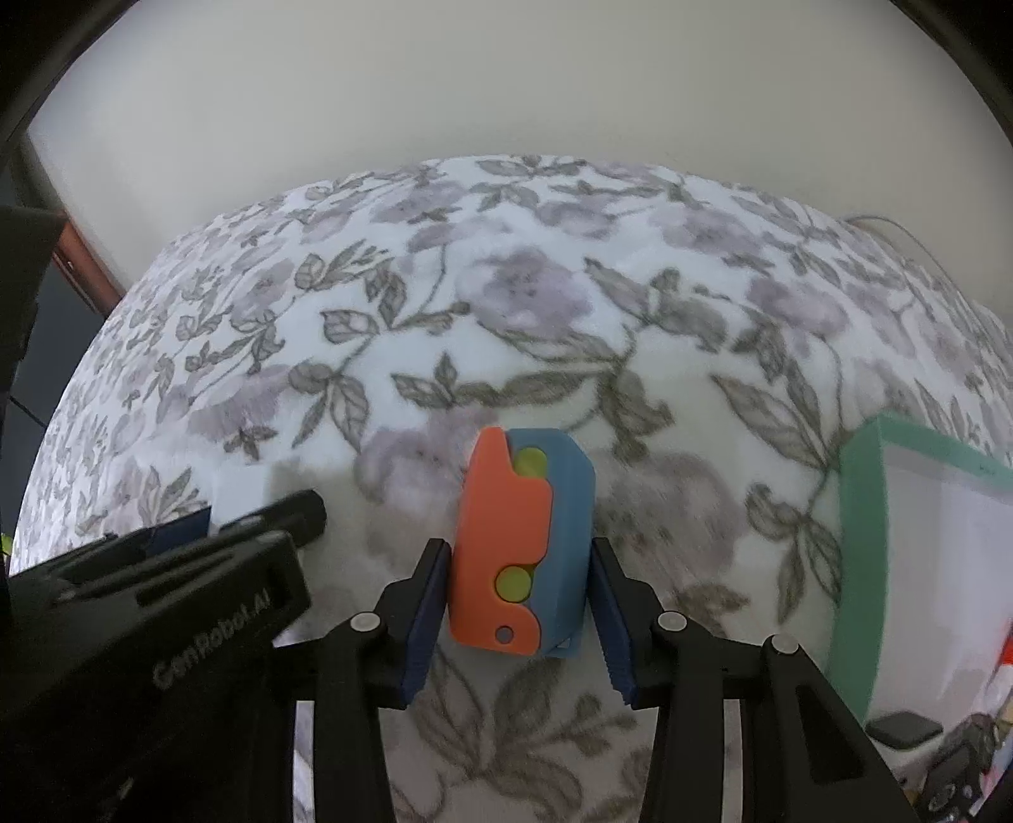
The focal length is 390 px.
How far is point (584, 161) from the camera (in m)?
0.26
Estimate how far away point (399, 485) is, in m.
0.15
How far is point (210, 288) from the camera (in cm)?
26.6
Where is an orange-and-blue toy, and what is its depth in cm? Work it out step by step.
Position in the image: (522, 547)
Edge pixels: (457, 534), (590, 547)
Apparent span = sqrt((590 - 457)**2 + (547 - 534)**2) = 134 px
Actual span ~ 3.8 cm
Distance from the camera = focal length * actual span / apparent span = 390 * 3.8 / 134 = 11.1 cm
